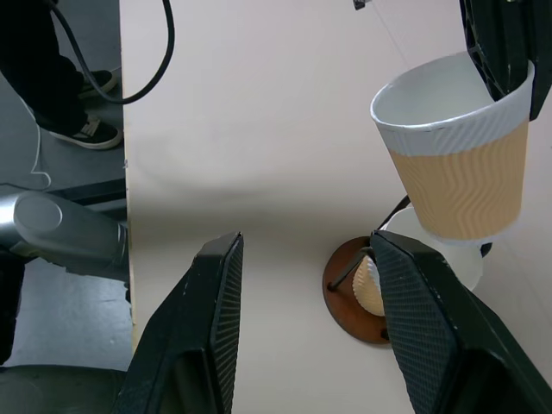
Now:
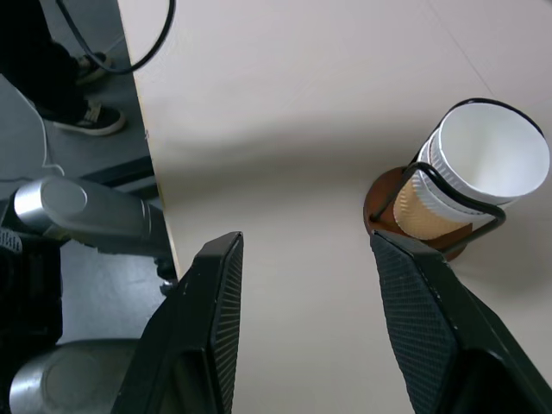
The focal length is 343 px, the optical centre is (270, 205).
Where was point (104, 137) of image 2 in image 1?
[98, 152]
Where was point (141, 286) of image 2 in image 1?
[111, 306]
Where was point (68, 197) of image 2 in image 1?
[43, 214]
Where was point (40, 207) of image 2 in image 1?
[11, 222]
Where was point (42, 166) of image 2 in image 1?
[30, 173]
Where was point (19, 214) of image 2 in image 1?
out of view
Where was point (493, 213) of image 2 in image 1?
hidden
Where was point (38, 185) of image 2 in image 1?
[14, 199]
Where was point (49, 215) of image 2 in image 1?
[19, 230]
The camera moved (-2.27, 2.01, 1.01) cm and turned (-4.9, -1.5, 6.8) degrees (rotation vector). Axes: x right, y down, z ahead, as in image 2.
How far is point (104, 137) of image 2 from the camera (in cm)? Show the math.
Same point in image 1: (98, 152)
Lens distortion: small
Corrected for the turn = (98, 152) rotated by (4.9, 1.5, -6.8) degrees = (100, 143)
Shift in y = 143 - 137 = 6 px, too small to triangulate
Depth by eye ~ 131.1 cm
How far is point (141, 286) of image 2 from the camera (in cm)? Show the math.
Same point in image 1: (111, 306)
Lens distortion: small
Corrected for the turn = (111, 306) rotated by (4.9, 1.5, -6.8) degrees = (136, 291)
Shift in x = 136 - 141 = -5 px, too small to triangulate
Depth by eye ~ 115.8 cm
